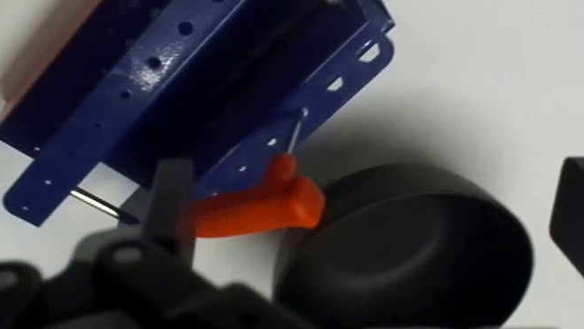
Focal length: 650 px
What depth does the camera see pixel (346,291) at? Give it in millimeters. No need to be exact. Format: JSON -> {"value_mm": 446}
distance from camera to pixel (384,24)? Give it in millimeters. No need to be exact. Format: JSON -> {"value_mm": 301}
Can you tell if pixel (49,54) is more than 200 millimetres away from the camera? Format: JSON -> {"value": true}
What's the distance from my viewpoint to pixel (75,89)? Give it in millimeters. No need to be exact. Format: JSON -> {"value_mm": 326}
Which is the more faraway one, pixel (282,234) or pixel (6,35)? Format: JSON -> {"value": "pixel (282,234)"}
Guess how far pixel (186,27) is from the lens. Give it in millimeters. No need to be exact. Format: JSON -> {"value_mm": 292}
